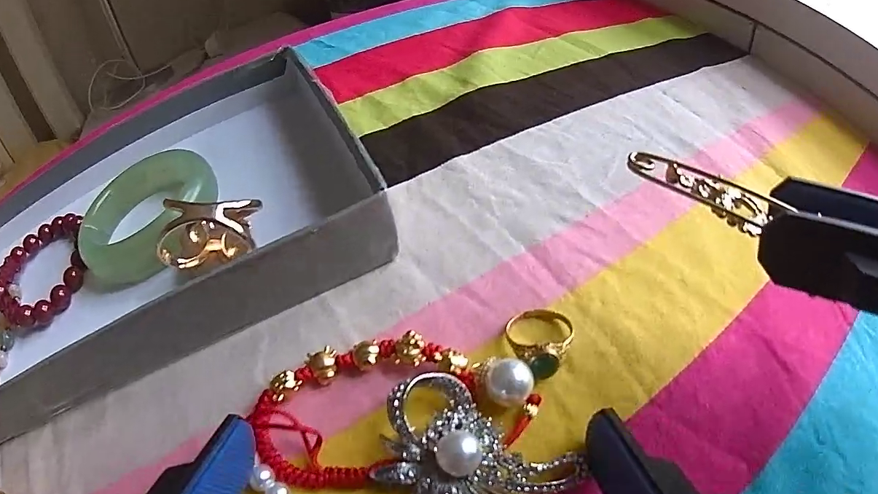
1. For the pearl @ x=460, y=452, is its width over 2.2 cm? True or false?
false
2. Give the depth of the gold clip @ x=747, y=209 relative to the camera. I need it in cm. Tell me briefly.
It's about 9.3 cm away.
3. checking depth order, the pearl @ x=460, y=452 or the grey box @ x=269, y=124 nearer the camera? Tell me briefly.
Looks like the pearl.
